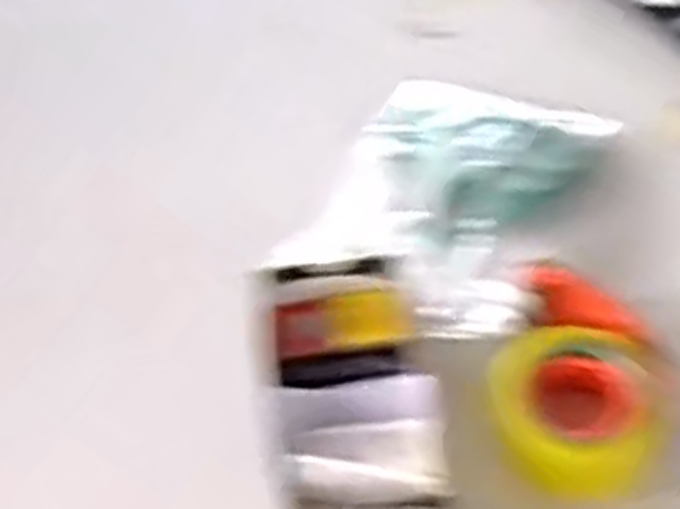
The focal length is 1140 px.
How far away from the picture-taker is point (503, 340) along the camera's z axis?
2.597ft

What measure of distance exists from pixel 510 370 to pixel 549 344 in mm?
33

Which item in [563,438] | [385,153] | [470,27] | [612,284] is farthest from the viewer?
[470,27]

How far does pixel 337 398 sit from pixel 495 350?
115mm

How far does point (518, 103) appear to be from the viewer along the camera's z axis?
40.41 inches

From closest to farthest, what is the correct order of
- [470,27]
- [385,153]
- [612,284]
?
[612,284] → [385,153] → [470,27]

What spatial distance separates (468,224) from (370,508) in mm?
274

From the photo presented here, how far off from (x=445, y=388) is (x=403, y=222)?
190 mm

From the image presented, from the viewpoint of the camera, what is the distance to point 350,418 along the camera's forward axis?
0.763m

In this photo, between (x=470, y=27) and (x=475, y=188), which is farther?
(x=470, y=27)

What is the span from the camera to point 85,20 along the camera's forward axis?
152.6 cm

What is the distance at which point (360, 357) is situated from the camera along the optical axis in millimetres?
797

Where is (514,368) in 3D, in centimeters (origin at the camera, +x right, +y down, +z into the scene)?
(12.0, 7.8, 77.4)

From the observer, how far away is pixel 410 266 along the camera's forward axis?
852 mm

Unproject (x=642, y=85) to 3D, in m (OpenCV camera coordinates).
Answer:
(0.287, -0.160, 1.053)

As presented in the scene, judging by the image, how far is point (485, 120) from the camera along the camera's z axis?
3.271 feet

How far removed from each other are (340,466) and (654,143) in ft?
1.394

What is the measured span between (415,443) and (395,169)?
0.951 ft

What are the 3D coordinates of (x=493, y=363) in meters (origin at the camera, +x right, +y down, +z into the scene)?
(0.106, 0.076, 0.783)

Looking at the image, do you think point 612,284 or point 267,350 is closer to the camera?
point 267,350

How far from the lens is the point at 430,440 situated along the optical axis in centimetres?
75.0

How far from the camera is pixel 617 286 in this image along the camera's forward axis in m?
0.865
